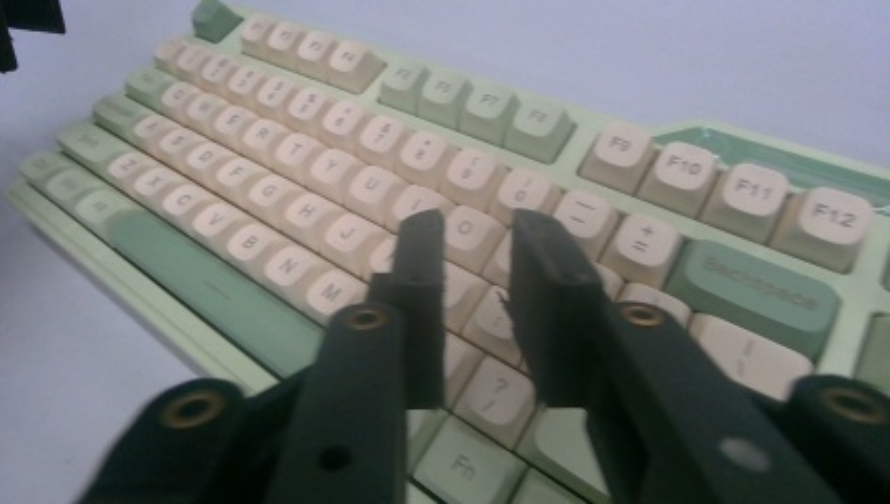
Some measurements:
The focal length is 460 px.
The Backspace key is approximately 1.7 cm in width.
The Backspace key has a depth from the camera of 11.3 cm.
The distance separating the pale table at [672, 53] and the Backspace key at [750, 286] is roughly 14.8 cm.
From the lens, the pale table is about 21.5 cm away.
